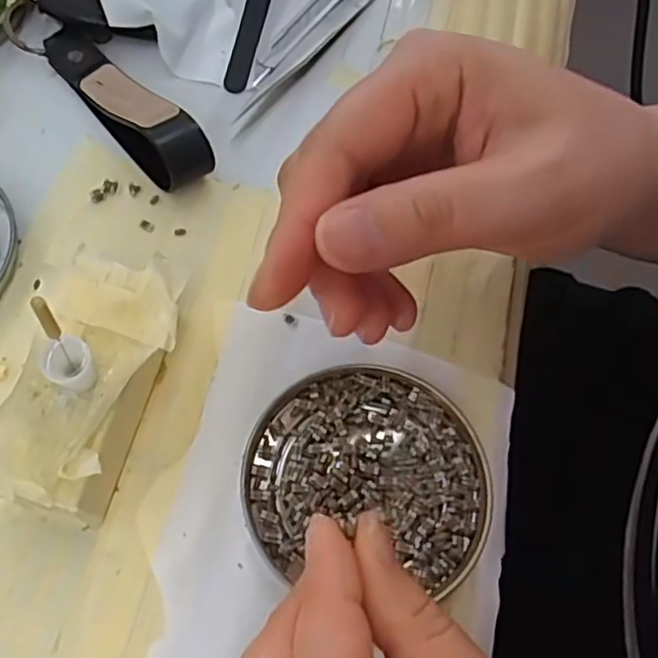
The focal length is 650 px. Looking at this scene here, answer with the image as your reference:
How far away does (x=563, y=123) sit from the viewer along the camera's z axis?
0.555ft

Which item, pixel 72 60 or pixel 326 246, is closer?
pixel 326 246

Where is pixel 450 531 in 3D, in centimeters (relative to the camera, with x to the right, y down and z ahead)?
(3.9, 6.5, 21.7)

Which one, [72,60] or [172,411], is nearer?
[172,411]

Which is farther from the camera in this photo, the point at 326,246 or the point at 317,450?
the point at 317,450

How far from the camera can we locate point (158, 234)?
25.4cm

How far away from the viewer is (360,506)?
0.715 feet

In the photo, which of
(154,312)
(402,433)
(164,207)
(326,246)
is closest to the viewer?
(326,246)

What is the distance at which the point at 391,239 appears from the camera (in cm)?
15.8

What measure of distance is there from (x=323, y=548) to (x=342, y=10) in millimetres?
243

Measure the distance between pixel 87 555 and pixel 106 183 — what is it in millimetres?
141

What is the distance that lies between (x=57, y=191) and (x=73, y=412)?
0.110 metres

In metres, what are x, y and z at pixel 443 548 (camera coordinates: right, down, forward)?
(0.036, 0.070, 0.215)

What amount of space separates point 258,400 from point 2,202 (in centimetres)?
13.2

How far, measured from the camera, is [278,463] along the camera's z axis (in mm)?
228

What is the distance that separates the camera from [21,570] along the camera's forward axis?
207mm

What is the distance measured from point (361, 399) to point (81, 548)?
0.347 feet

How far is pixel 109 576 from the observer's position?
0.209 metres

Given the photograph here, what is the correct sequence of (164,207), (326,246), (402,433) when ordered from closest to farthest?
(326,246), (402,433), (164,207)

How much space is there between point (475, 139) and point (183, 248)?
0.124 meters

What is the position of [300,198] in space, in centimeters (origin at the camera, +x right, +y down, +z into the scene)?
(-0.7, -3.3, 16.1)

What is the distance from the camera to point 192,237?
254 millimetres

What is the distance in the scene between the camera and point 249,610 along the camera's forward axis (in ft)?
0.682
